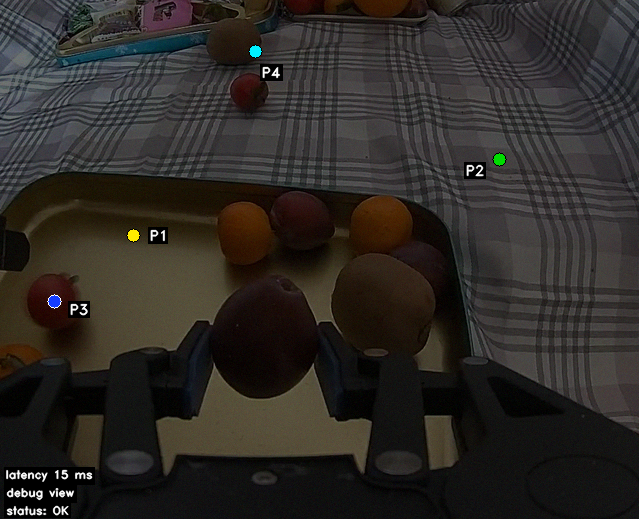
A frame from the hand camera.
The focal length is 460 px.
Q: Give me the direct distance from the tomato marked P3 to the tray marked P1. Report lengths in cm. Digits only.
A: 8.7
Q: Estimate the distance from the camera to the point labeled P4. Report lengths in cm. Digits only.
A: 44.7
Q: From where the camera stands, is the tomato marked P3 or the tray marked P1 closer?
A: tomato
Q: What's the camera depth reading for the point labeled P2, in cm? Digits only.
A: 33.8
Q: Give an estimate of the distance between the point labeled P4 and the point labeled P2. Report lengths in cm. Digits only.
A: 27.4
